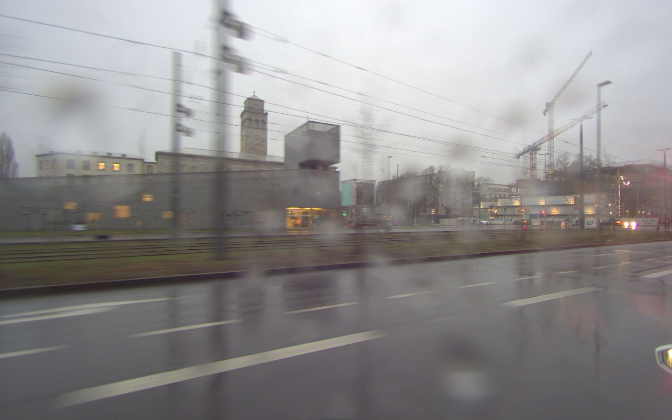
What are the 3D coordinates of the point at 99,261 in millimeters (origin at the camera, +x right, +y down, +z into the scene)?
(-6429, 1258, 9258)

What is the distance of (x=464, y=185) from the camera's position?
31.9m

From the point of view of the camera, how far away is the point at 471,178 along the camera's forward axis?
31.5 m

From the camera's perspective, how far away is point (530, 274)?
8.53m

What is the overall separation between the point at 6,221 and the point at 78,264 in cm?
3197

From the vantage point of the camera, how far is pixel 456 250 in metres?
12.5

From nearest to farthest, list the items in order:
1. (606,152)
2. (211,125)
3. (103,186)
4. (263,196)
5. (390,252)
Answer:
(211,125)
(390,252)
(606,152)
(103,186)
(263,196)

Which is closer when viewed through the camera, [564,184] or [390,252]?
[390,252]

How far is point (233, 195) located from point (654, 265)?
37161mm

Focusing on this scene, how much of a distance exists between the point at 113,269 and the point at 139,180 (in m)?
32.1

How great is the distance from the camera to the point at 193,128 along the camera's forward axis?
19.0m

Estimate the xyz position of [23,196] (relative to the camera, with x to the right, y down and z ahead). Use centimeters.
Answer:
(-2855, -142, 3120)

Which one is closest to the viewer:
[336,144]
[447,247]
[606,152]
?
[447,247]

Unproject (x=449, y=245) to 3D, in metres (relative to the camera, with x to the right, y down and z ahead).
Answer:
(4.78, 1.35, 14.82)

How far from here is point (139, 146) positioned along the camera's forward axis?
30.0 meters

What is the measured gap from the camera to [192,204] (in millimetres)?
37986

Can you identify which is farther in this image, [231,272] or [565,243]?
[565,243]

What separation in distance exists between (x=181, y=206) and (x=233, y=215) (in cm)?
553

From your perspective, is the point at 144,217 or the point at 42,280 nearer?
the point at 42,280

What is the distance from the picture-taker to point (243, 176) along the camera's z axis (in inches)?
1601

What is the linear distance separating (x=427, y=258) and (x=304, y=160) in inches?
1525

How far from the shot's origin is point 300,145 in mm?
46507

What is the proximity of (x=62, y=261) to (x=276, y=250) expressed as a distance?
5.97 metres
